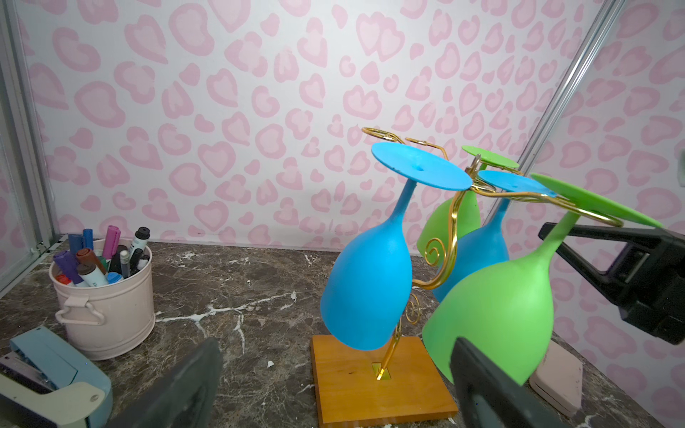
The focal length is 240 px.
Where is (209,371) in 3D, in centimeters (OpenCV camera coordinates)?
(-4.5, 5.3, 8.7)

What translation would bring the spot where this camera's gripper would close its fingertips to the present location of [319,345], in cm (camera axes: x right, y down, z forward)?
(-2.2, 14.9, 29.4)

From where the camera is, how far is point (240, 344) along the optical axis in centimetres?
37.8

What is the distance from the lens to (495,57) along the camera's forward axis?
622 millimetres

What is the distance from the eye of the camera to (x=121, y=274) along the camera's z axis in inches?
11.99

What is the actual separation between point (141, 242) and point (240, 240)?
29.8 centimetres

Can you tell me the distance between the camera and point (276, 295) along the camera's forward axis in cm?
48.3

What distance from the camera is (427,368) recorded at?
1.336 ft

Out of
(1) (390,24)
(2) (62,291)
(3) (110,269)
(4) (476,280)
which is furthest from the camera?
(1) (390,24)

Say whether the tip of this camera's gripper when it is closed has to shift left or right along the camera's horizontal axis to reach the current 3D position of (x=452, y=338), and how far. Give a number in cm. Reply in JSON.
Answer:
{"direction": "right", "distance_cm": 11.0}

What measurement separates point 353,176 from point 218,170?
32.7 cm

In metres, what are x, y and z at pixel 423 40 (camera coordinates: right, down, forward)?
(0.209, -0.376, 0.554)

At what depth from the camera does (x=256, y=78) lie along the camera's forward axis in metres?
0.48

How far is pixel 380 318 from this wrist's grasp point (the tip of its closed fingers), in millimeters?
127

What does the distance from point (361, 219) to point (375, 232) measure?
50.3 cm

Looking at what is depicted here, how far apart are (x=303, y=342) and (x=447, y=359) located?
0.843ft

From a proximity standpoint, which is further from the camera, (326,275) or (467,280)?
(326,275)

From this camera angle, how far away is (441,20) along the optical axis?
548 mm

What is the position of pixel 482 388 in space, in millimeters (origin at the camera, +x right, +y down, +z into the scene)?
(47, 51, 75)

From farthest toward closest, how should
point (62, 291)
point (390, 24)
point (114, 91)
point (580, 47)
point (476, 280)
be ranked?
point (580, 47), point (390, 24), point (114, 91), point (62, 291), point (476, 280)

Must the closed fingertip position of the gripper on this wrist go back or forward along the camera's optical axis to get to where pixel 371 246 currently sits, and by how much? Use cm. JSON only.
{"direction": "forward", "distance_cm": 11.0}

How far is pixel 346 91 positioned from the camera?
21.61 inches

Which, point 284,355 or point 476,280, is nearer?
point 476,280

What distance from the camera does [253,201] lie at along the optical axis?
587 millimetres

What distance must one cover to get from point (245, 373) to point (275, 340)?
0.06m

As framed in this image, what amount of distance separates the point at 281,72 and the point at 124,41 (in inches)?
10.28
